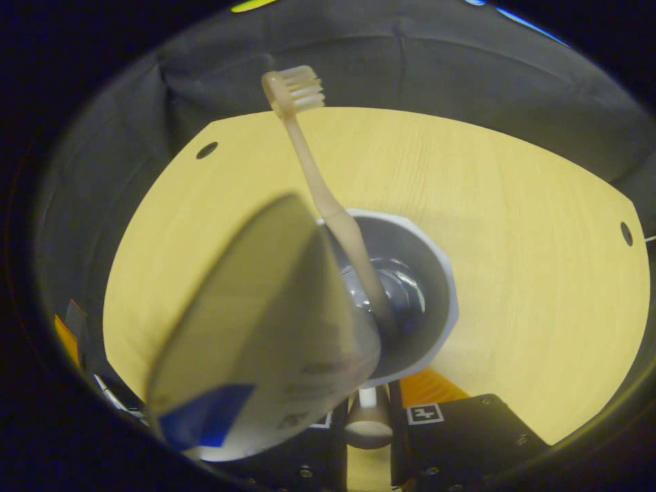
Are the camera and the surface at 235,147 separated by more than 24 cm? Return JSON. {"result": true}
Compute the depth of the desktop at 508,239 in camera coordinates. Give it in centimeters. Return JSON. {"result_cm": 17.5}
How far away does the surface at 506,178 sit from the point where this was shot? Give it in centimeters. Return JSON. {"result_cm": 20.5}
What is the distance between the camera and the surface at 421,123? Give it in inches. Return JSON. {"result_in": 11.1}
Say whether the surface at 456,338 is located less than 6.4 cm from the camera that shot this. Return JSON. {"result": false}
